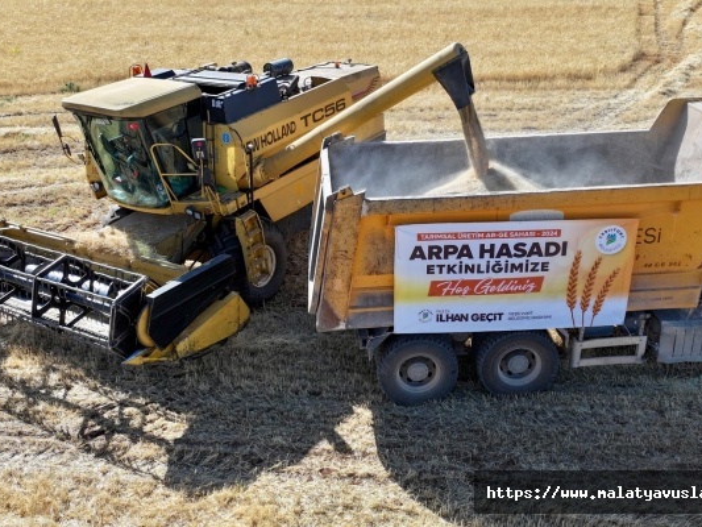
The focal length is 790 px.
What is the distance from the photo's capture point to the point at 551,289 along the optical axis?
635 cm

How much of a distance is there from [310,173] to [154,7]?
2055 cm

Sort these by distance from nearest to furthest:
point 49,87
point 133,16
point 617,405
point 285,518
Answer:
point 285,518
point 617,405
point 49,87
point 133,16

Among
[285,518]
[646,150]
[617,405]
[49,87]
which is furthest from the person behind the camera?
[49,87]

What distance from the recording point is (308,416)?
21.8ft

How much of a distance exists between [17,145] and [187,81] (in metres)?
6.75

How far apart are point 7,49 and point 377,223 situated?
18654 mm

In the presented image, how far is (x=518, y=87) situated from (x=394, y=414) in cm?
1199

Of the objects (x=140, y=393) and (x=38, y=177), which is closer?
(x=140, y=393)

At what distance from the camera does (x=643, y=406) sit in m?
6.58

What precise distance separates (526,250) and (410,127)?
29.4ft

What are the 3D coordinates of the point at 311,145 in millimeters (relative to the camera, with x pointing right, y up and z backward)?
(-422, 1262, -8435)

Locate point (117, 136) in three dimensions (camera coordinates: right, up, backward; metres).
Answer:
(-2.29, 1.25, -7.78)

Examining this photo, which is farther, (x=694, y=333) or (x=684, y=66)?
(x=684, y=66)

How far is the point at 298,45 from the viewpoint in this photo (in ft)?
70.0

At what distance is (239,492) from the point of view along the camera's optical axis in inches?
228

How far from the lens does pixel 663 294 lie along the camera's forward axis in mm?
6559

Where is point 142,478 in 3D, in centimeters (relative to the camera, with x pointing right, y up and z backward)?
(-157, -163, -598)

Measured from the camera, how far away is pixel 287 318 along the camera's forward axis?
8323 millimetres

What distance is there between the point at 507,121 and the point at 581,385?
893 centimetres

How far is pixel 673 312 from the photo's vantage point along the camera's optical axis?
22.1 feet

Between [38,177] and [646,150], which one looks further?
[38,177]

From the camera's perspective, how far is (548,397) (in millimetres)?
6753
